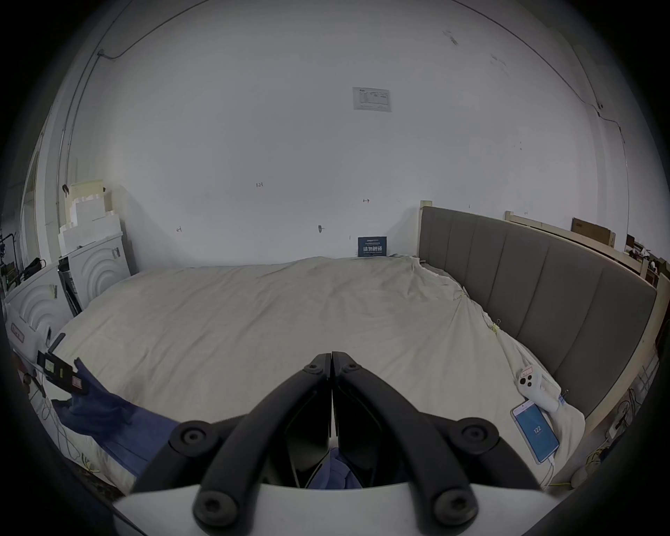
less depth (pixel (276, 329) vs pixel (183, 163)): Pixel (276, 329)
pixel (355, 265) depth from viewpoint: 100.1 centimetres
farther of pixel (434, 302) and pixel (230, 190): Pixel (230, 190)
pixel (348, 237) distance from viewpoint: 116.4 centimetres
camera-to-pixel (365, 373) distance: 8.1 centimetres
